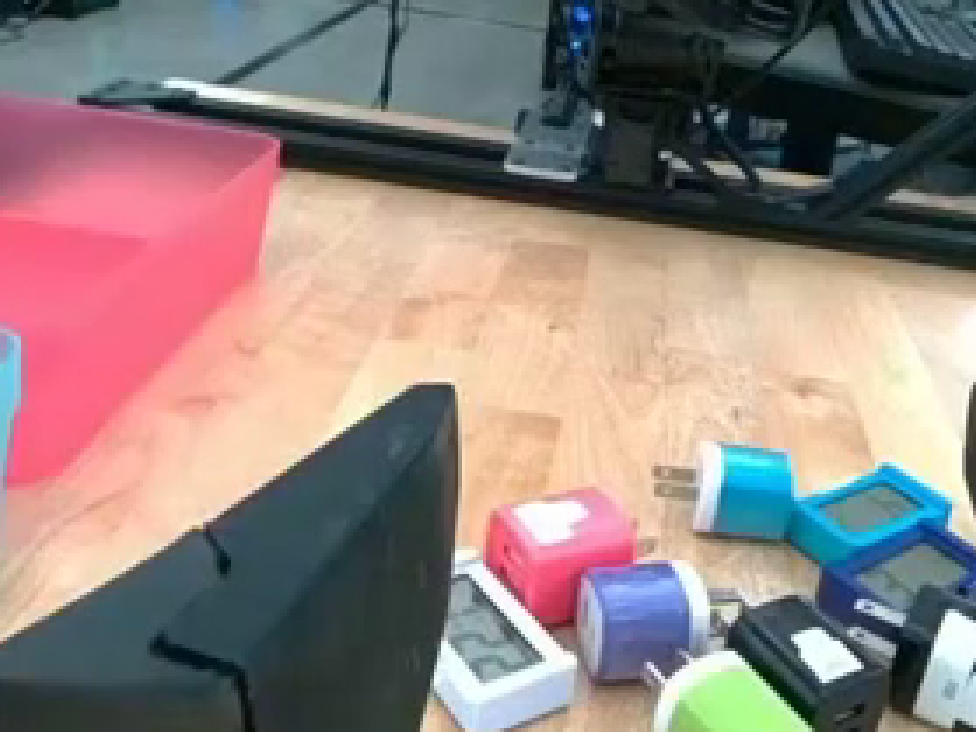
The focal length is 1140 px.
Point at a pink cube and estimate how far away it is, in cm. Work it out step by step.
Pixel: (564, 551)
Opposite edges: (511, 591), (607, 494)
Span in the image = sqrt((607 - 511)^2 + (591 - 494)^2) = 136 px
Physical span: about 4.5 cm
Distance from the camera = focal length * physical span / span in the image = 1140 * 4.5 / 136 = 37.7 cm
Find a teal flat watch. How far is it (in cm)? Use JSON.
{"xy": [872, 516], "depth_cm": 42.8}
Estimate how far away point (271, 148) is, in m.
0.585
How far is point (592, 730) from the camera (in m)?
0.330
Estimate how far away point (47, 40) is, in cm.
404.2
